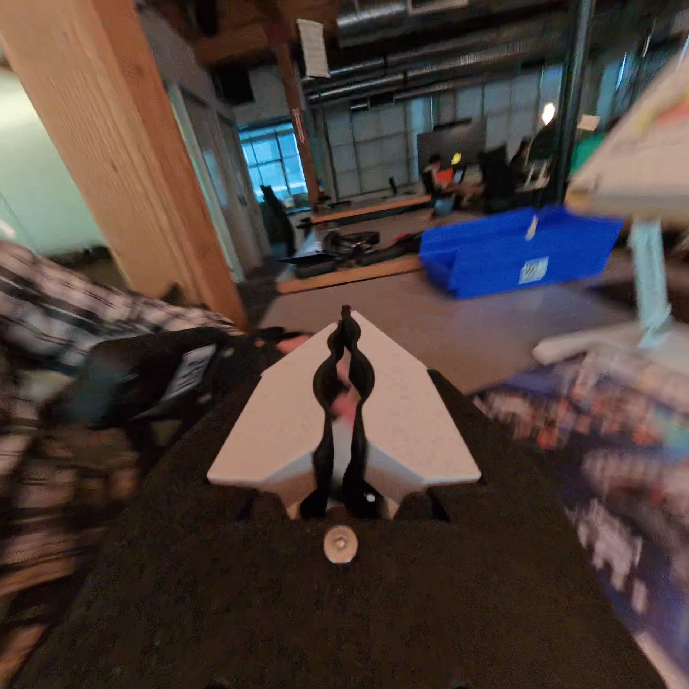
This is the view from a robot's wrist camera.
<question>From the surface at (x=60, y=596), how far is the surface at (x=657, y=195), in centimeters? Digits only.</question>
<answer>51.3</answer>
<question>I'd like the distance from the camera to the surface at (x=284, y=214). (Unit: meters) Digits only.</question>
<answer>2.388</answer>
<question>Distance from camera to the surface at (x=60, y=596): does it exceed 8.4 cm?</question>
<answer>Yes</answer>
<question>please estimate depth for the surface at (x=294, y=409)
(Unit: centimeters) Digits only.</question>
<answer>8.0</answer>
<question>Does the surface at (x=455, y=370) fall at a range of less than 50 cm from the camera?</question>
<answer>Yes</answer>
